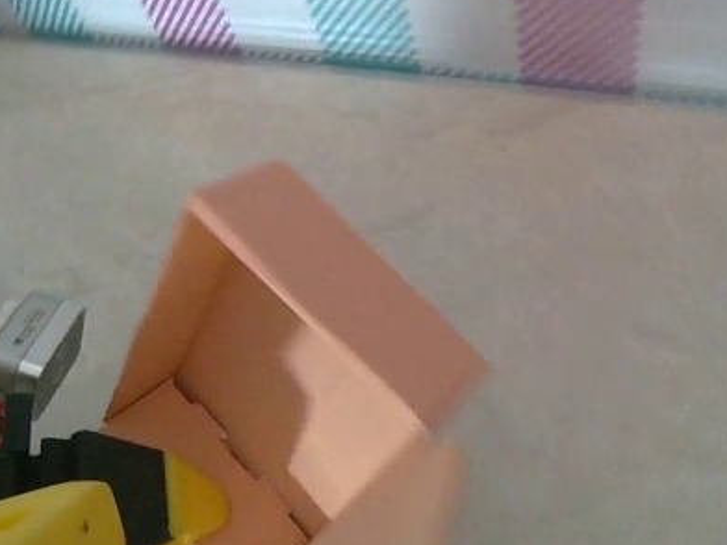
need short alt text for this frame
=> Gripper at a small box on a pale surface
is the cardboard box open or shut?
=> The box is open, with its inside visible.
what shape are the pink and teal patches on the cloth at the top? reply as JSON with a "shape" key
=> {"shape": "four-sided blocks"}
Give me the depth of the tray at [301, 353]. Use cm. Tell me briefly.
=> Estimated at 28.1 cm.
Any idea how far the spot at [679, 112] is from the tray at [301, 353] in cm? Tell me briefly.
=> 35.2 cm or so.
